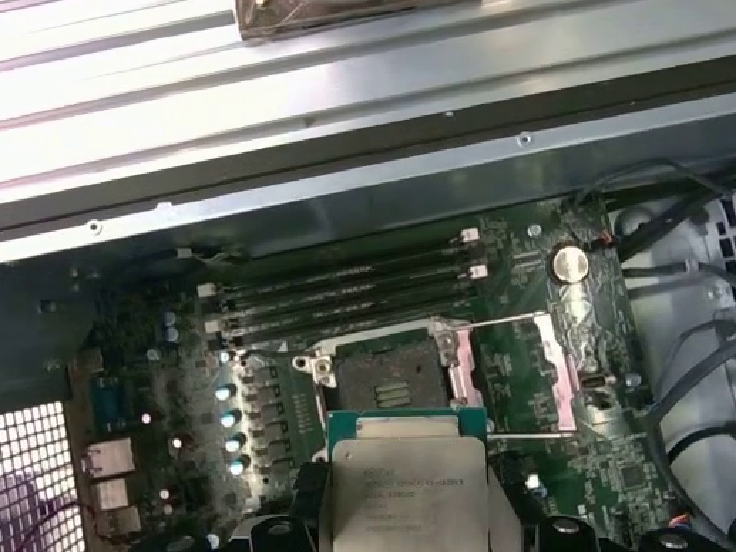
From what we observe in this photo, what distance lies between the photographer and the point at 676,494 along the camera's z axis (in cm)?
30.6

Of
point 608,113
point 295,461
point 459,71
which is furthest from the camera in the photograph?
point 459,71

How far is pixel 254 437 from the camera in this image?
12.45 inches

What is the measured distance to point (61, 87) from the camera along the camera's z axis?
36.0cm

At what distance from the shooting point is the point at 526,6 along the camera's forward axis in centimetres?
35.9

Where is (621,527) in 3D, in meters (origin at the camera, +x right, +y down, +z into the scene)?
(0.140, 0.139, 0.309)

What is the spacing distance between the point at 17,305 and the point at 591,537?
0.216m

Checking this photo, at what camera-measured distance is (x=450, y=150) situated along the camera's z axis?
17.7 cm

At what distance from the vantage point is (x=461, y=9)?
360 mm

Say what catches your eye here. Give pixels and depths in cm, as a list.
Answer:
- cpu cover [521,372]: 31.7 cm

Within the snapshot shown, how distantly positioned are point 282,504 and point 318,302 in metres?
0.113

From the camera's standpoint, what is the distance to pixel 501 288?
0.321 metres

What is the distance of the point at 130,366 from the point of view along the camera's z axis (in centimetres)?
32.2

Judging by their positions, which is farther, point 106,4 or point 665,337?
point 106,4

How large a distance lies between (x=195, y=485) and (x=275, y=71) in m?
0.254

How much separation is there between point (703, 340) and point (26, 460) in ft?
1.184

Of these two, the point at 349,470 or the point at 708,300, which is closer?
the point at 349,470

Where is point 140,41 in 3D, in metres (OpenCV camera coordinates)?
(-0.147, -0.152, 0.363)
